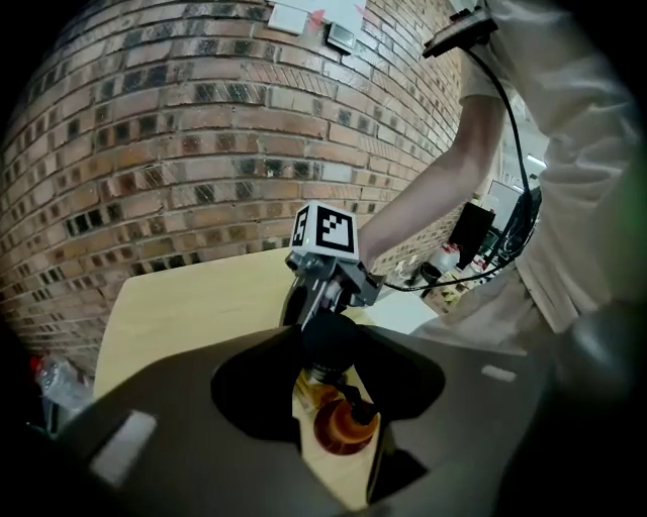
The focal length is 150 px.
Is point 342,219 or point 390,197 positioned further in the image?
point 390,197

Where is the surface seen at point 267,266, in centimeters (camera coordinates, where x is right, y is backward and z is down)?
(-17.1, -42.7, 3.4)

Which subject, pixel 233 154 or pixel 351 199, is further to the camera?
pixel 351 199

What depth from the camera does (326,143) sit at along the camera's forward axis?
0.390 metres

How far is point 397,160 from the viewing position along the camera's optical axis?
56.5 centimetres

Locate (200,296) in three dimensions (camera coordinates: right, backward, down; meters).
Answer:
(-0.295, -0.292, 0.099)

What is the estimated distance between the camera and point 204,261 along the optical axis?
38.9 cm

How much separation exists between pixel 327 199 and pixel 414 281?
155.8 centimetres

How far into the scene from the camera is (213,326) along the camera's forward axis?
0.244m

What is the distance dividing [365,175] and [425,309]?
1.485 meters

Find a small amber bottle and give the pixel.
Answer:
(344, 429)

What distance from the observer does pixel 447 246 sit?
1.481 meters

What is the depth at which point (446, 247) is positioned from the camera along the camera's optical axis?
146.1cm

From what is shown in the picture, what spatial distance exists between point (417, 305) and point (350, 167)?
1497mm

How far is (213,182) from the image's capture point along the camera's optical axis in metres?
0.302

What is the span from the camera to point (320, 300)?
0.161m

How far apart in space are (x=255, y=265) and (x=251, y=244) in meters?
0.074

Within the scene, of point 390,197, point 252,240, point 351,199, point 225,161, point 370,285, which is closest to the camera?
point 370,285
